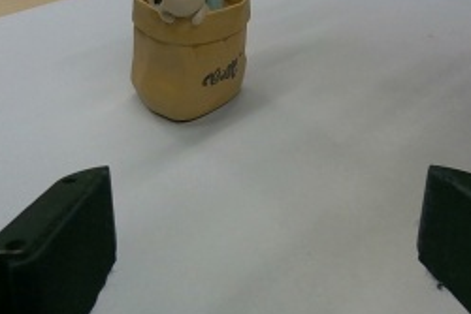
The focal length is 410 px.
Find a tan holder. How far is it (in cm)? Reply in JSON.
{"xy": [189, 57], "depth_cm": 25.5}
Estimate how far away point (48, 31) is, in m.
0.37
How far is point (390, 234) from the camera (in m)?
0.23
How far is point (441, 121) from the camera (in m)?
0.31
